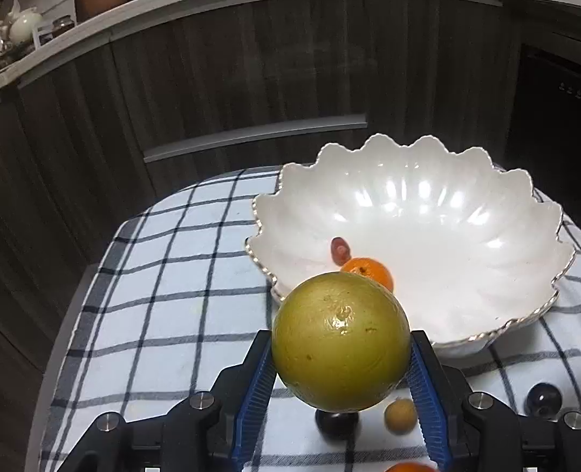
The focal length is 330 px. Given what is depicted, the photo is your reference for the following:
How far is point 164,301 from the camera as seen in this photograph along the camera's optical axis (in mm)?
310

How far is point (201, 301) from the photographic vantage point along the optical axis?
304 mm

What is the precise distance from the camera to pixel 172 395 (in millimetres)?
231

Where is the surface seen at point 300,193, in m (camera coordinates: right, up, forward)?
(0.010, 0.044, 0.346)

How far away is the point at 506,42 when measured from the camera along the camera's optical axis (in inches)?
24.05

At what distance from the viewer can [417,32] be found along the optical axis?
62.5cm

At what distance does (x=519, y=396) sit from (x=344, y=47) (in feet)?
2.402

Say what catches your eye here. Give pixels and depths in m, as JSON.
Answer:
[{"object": "large yellow-green fruit", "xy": [342, 341], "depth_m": 0.087}, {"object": "white scalloped bowl", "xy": [452, 211], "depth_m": 0.336}, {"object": "small tan fruit", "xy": [401, 417], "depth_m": 0.179}, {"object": "checked cloth", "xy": [156, 308], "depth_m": 0.304}]

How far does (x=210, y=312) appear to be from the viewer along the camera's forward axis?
294 millimetres

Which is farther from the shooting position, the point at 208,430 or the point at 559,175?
the point at 559,175

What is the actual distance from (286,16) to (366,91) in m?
0.264

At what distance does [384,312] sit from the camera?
9.3 centimetres

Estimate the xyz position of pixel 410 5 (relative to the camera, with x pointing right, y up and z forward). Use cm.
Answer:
(24.8, 53.1, 58.5)

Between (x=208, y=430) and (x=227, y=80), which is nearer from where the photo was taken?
(x=208, y=430)

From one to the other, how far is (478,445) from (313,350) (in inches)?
1.98

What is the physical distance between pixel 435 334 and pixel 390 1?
70.7 cm

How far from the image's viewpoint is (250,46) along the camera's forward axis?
657 millimetres

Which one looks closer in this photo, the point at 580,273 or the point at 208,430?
the point at 208,430
